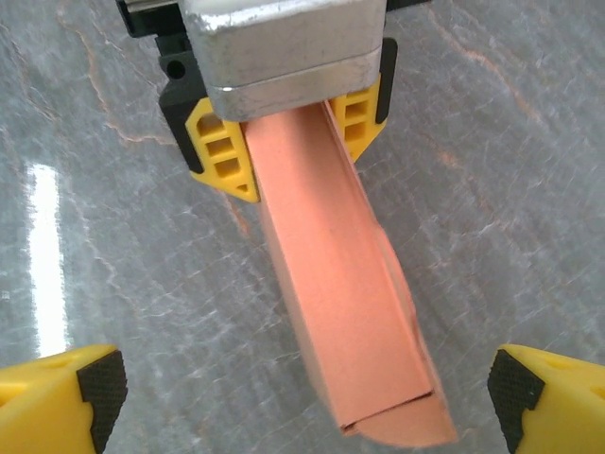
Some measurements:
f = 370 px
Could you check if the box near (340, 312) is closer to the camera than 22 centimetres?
yes
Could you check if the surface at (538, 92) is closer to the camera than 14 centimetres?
no
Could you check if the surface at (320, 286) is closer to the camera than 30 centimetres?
yes
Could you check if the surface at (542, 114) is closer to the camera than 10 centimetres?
no
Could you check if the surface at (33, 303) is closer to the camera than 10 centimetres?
no
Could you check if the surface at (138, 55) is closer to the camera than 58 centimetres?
yes
